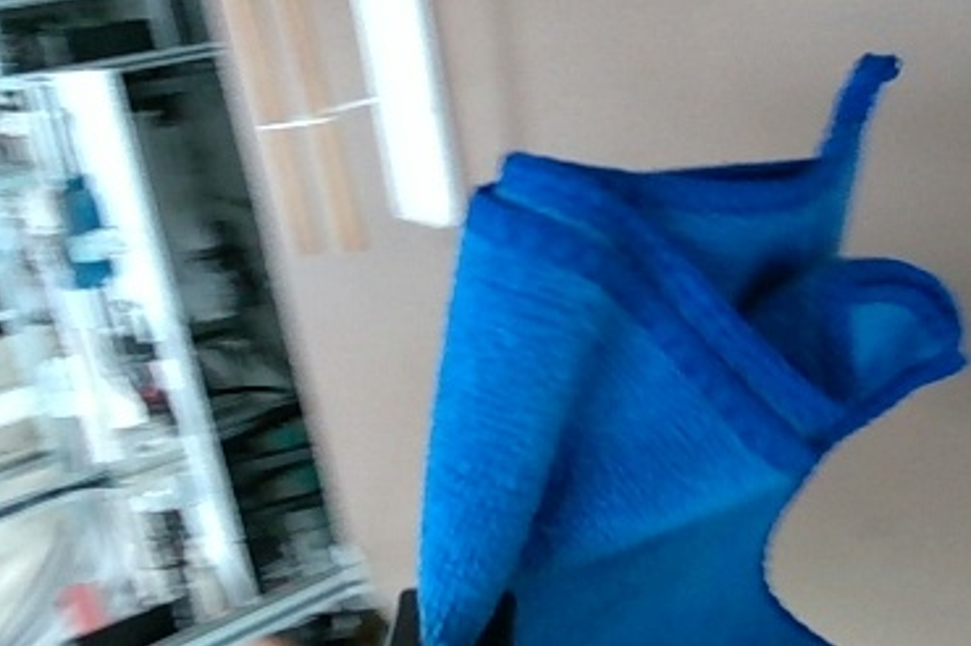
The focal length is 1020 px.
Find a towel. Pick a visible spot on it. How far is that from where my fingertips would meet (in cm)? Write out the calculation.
Where the fingertips would meet: at (456, 644), depth ~ 16.4 cm
Towel: at (646, 481), depth ~ 14.7 cm
Forward = object depth - fingertip depth = 14.7 - 16.4 = -1.7 cm
Right of the fingertips ~ 2.9 cm
Down from the fingertips ~ -3.0 cm
Distance = sqrt(forward**2 + right**2 + down**2) = sqrt((-1.7)**2 + 2.9**2 + (-3.0)**2) = 4.5 cm
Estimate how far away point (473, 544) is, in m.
0.144
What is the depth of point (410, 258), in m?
1.024
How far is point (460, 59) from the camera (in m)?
0.837
